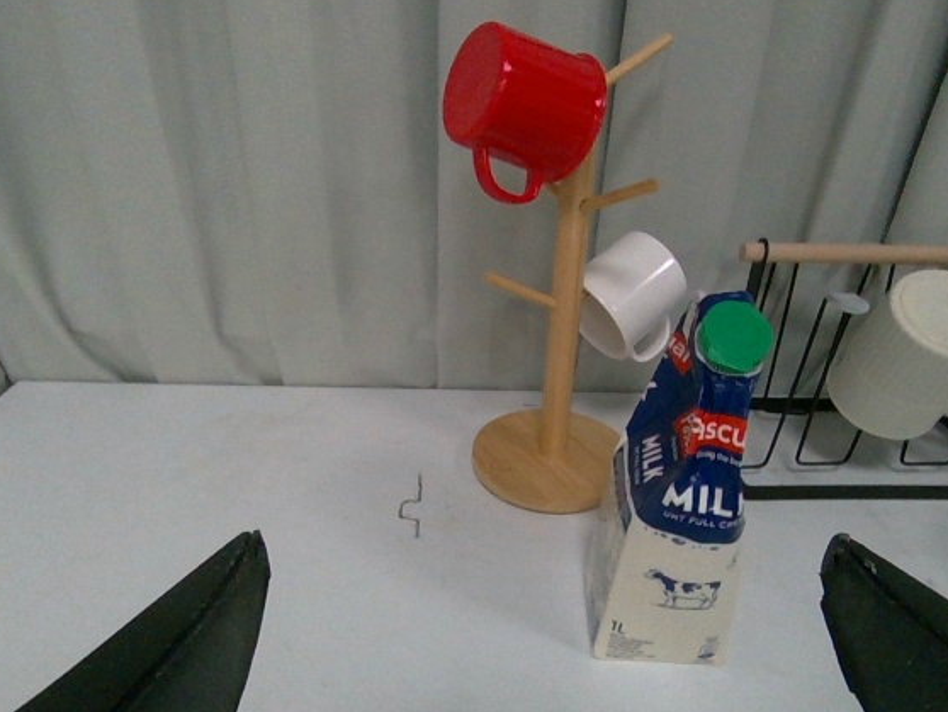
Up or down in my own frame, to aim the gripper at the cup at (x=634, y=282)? down
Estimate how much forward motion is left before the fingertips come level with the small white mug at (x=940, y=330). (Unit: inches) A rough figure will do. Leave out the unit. 12
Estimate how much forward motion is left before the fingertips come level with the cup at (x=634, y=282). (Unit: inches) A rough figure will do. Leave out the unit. 14
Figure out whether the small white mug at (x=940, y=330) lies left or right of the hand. right
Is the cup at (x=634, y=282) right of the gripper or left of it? right
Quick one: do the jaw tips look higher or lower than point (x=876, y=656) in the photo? higher
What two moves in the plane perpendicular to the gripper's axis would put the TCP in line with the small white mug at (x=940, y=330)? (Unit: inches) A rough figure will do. right: 11, down: 4
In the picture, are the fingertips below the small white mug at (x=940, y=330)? yes
